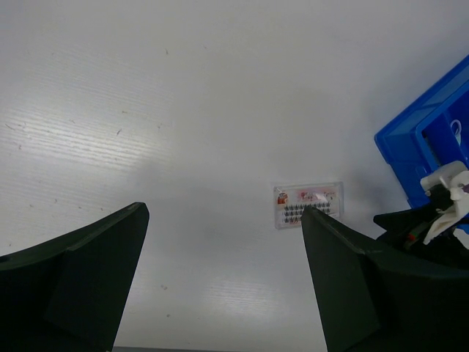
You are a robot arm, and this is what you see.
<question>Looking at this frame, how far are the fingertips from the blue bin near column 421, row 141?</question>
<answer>379 mm.</answer>
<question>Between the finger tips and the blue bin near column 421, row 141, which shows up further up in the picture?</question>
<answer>The blue bin near column 421, row 141.</answer>
